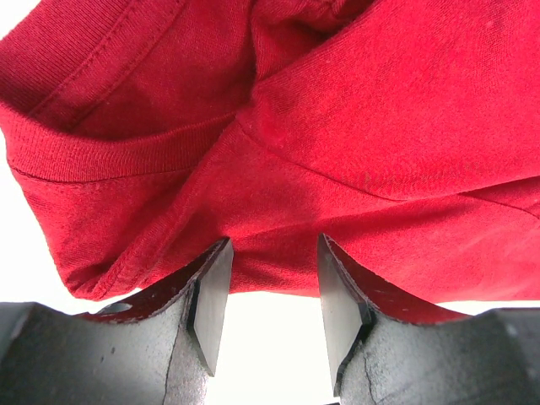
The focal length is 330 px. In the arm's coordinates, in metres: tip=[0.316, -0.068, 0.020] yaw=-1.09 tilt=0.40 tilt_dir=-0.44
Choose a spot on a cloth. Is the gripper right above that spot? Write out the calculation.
Cloth: at (170, 126)
Spot straight below the gripper: (266, 234)
Offset right in the picture ≈ -0.032 m
Offset up in the picture ≈ 0.060 m
Picture right, in the arm's axes = (cos(yaw), sin(yaw)) = (cos(-1.09), sin(-1.09)) = (0.462, -0.887)
Picture up, in the arm's axes = (-sin(yaw), cos(yaw)) = (0.887, 0.462)
Move = offset right × picture right + offset up × picture up = -0.032 × (0.462, -0.887) + 0.060 × (0.887, 0.462) = (0.038, 0.056) m
Goal = tip + move = (0.316, -0.068) + (0.038, 0.056) = (0.354, -0.012) m
Length of the move = √(0.038² + 0.056²) = 0.068 m
Lined up (within 0.02 m)? 0.068 ≥ 0.02, so no
